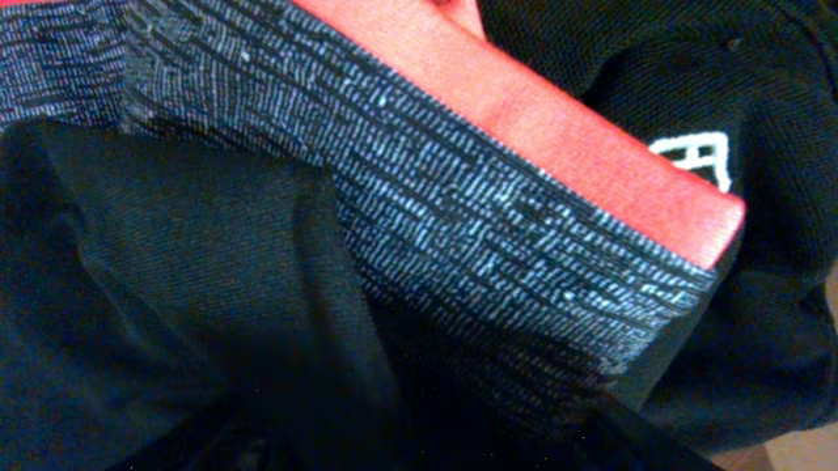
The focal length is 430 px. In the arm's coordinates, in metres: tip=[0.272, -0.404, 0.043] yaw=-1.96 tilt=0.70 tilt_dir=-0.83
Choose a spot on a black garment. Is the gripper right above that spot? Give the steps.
Black garment: pixel (685, 67)
Going straight down, the gripper lands at: (414, 389)
Error right in the picture ~ 0.031 m
Error up in the picture ~ 0.057 m
Picture right, in the arm's axes = (cos(yaw), sin(yaw)) = (cos(-1.96), sin(-1.96)) = (-0.379, -0.925)
Picture up, in the arm's axes = (-sin(yaw), cos(yaw)) = (0.925, -0.379)
Move = error right * picture right + error up * picture up = 0.031 * (-0.379, -0.925) + 0.057 * (0.925, -0.379) = (0.041, -0.050) m
Goal = tip + move = (0.272, -0.404) + (0.041, -0.050) = (0.313, -0.454) m
Distance to move = sqrt(0.041**2 + (-0.050)**2) = 0.065 m
Lined up (within 0.02 m)? 0.065 >= 0.02, so no
